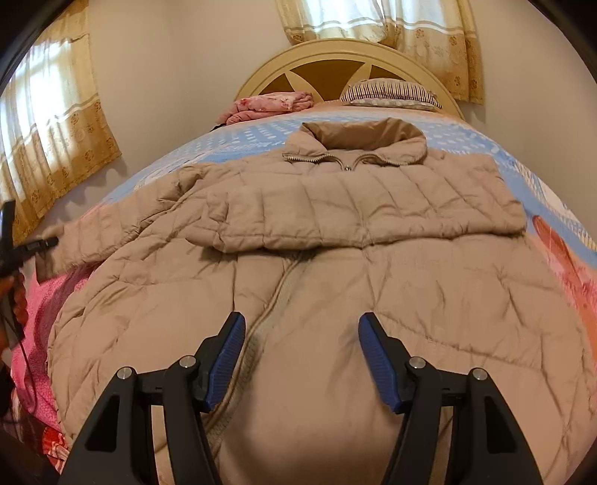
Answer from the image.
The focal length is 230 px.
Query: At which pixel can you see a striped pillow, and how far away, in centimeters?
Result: [387, 92], 104.9 cm
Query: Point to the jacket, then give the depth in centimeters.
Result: [335, 290], 15.9 cm
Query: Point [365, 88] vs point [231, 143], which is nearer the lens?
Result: The nearer one is point [231, 143].
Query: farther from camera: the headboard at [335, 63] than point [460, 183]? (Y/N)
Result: Y.
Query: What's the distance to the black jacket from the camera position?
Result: I can't find the black jacket in this picture.
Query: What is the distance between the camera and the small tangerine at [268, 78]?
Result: I can't spot any small tangerine.
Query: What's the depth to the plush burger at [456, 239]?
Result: I can't answer that: there isn't a plush burger in the photo.
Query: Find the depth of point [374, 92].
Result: I'd say 107.9 cm.
